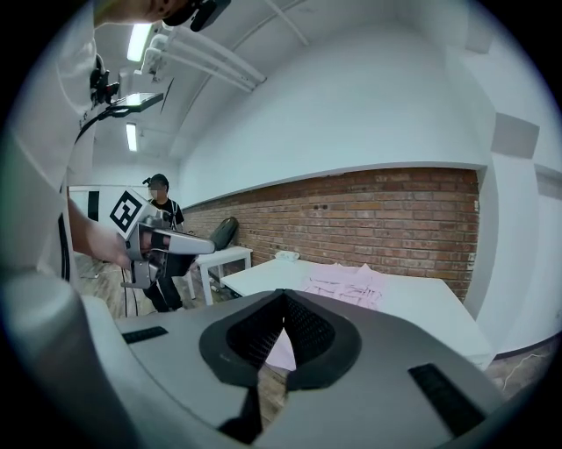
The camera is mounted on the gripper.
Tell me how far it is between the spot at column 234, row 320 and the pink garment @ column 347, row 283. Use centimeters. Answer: 69.0 centimeters
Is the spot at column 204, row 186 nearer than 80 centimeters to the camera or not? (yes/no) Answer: no
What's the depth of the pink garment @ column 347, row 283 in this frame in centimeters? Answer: 61.1 centimeters
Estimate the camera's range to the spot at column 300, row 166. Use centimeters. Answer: 89.1 centimeters
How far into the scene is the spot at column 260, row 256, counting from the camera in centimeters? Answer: 140.1 centimeters
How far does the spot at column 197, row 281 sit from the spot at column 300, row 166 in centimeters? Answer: 246.7 centimeters
